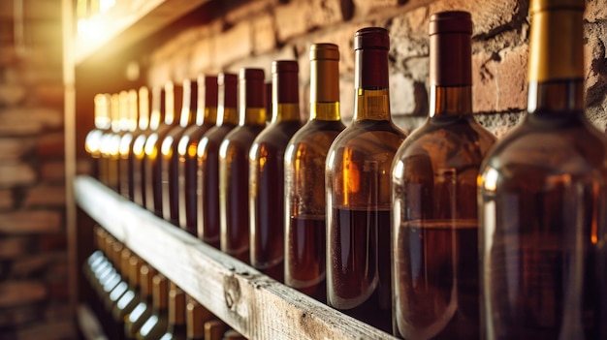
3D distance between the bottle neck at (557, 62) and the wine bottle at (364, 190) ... 11.1 inches
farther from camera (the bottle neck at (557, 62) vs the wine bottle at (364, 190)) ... the wine bottle
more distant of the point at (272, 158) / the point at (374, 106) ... the point at (272, 158)
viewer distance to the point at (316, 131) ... 42.2 inches
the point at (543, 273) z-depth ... 29.6 inches
